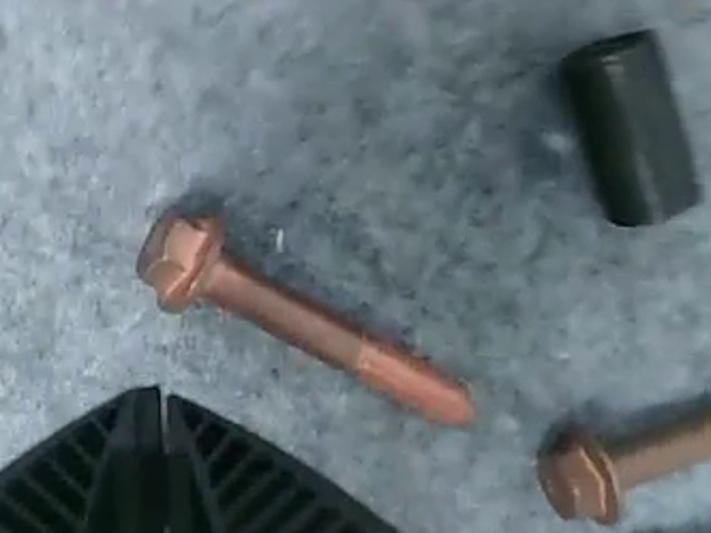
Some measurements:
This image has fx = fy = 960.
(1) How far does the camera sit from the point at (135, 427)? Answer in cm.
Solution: about 11.2 cm
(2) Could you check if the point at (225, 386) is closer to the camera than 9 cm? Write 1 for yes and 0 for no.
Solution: 0
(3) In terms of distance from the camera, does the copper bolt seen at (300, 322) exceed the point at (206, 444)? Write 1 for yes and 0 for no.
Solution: 1
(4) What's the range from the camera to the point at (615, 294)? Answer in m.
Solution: about 0.214 m
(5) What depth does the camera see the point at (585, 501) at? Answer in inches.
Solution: about 8.1 in
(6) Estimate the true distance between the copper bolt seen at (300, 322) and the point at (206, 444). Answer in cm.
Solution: about 7.0 cm
